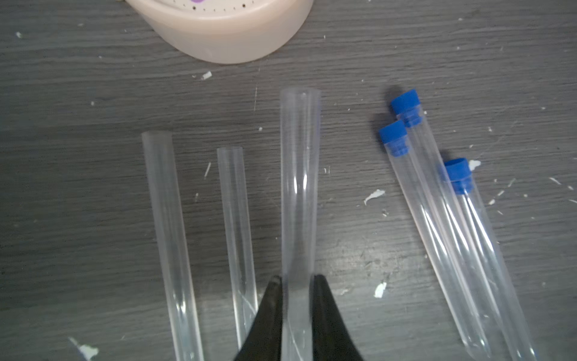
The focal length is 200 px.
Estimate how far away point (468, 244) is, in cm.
14.2
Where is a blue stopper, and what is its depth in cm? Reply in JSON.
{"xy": [393, 133], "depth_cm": 12.8}
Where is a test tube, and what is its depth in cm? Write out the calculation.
Pixel: (157, 140)
Opposite edges: (158, 248), (186, 244)
Size in the image = sqrt((186 - 158)^2 + (248 - 244)^2) = 28 px
True size: about 1.7 cm
Distance = focal length * true size / size in the image = 200 * 1.7 / 28 = 12.1 cm
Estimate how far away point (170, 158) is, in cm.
12.9
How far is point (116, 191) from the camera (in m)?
0.127
